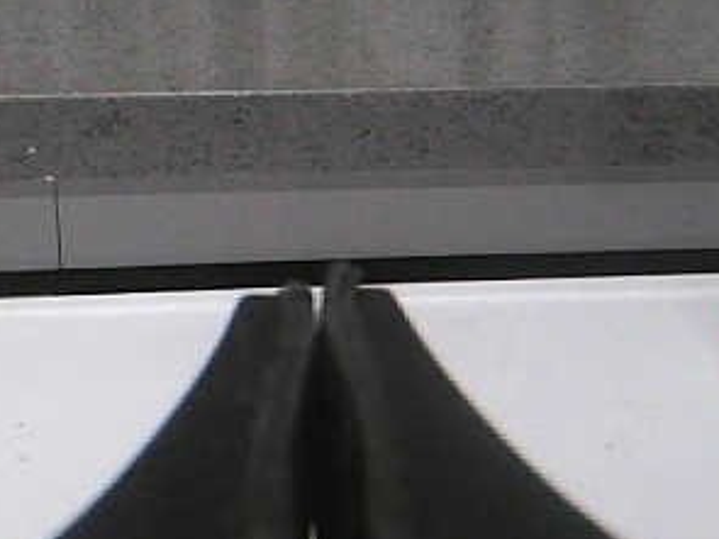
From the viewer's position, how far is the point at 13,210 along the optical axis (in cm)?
52.1

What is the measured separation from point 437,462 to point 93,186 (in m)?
0.450

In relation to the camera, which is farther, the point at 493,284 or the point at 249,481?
the point at 493,284

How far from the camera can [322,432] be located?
0.360 ft

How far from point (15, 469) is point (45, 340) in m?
0.085

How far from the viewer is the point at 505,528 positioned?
7.8 cm

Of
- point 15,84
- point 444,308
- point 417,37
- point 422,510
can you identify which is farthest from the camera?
point 417,37

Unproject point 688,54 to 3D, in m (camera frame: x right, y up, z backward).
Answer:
(0.155, 0.101, -0.563)

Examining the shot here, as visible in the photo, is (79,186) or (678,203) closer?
(79,186)

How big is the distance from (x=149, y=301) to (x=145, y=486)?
1.507ft

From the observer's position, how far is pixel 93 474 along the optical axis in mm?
431

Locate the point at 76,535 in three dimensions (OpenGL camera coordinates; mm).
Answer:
(-17, -16, -77)

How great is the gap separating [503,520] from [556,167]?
46.7 cm

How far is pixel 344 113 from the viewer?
510mm

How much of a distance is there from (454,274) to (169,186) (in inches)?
5.55

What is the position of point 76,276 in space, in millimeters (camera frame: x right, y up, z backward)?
(-129, -3, -547)

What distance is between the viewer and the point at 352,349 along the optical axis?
10.5 centimetres

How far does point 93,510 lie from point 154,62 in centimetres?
47.3

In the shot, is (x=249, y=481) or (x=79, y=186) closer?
(x=249, y=481)

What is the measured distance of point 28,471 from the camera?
1.413 ft

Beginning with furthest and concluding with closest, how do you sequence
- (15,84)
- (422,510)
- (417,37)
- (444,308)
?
1. (417,37)
2. (444,308)
3. (15,84)
4. (422,510)

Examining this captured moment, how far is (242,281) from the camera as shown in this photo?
0.554 meters

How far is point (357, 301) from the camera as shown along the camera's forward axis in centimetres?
11.6
